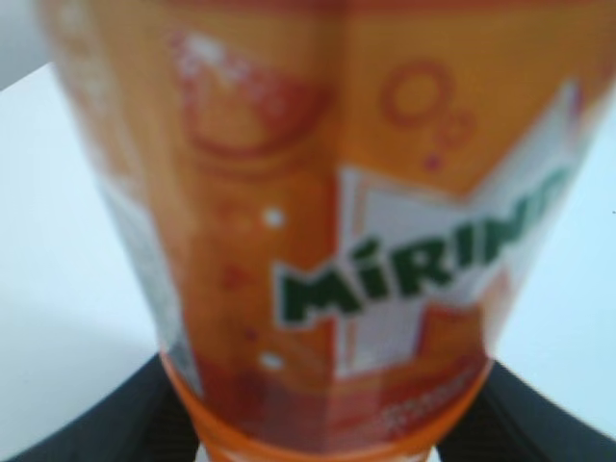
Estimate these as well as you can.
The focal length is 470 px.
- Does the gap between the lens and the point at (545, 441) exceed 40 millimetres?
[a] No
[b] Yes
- b
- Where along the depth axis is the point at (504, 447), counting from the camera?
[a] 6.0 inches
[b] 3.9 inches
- b
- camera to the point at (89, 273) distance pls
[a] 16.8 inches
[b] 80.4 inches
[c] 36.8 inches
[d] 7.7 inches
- d
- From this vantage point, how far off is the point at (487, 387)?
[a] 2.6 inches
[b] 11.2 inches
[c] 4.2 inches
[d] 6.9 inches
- c
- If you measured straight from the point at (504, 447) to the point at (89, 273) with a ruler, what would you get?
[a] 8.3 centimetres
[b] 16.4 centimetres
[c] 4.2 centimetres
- b
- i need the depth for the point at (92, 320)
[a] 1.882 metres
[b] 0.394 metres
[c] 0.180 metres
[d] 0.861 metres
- c
